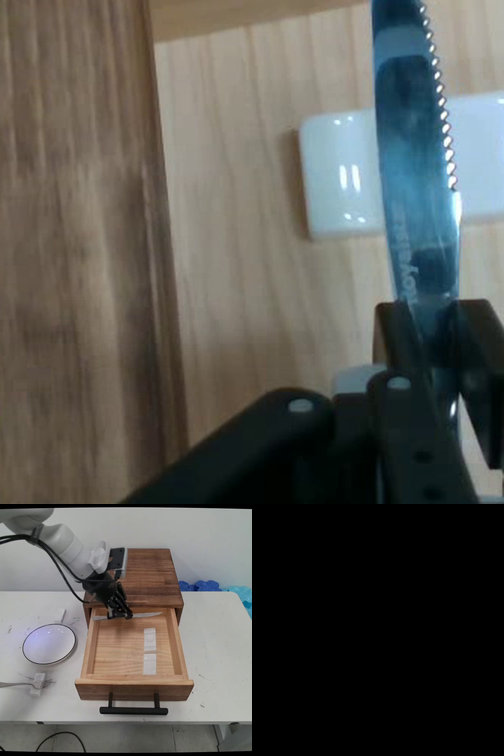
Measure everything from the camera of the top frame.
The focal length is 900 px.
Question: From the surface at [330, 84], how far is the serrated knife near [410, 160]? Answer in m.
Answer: Around 0.163 meters, point to point.

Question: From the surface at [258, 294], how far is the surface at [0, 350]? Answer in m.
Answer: Around 0.120 meters, point to point.

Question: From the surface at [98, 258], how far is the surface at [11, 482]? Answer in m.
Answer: Around 0.061 meters, point to point.

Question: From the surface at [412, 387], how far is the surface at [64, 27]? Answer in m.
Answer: Around 0.161 meters, point to point.

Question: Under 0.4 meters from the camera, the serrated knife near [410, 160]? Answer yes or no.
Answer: yes

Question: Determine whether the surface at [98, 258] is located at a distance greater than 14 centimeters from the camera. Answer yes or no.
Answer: yes

